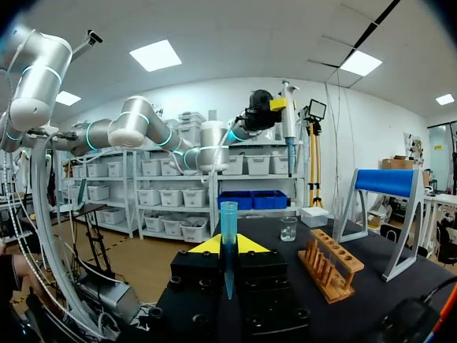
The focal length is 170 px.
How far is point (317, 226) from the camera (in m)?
0.68
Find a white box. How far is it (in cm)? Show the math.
Location: (257, 162)
Edge pixels: (248, 165), (269, 165)
Span in the image = 269 − 248 = 21 px
True span ≈ 24.4 cm
Distance = focal length × true span ÷ span in the image = 170 × 24.4 ÷ 21 = 197.5 cm
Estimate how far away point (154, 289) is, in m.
1.10
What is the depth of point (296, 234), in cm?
62.7
